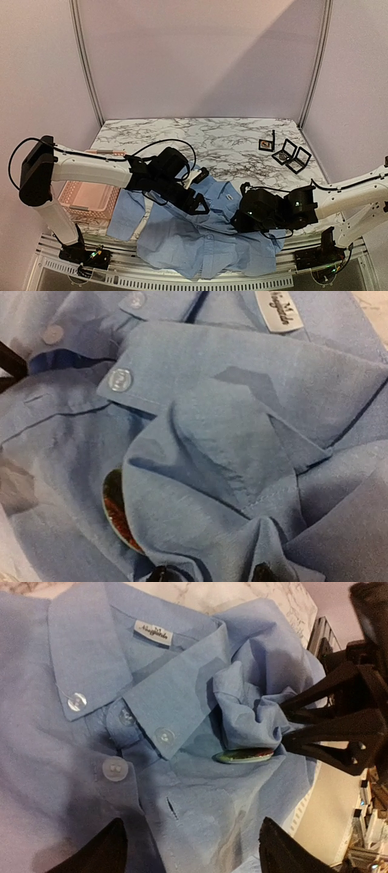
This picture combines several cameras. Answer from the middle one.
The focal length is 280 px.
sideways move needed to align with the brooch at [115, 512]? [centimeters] 3.5 cm to the left
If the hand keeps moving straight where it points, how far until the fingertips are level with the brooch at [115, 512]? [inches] 0.6 in
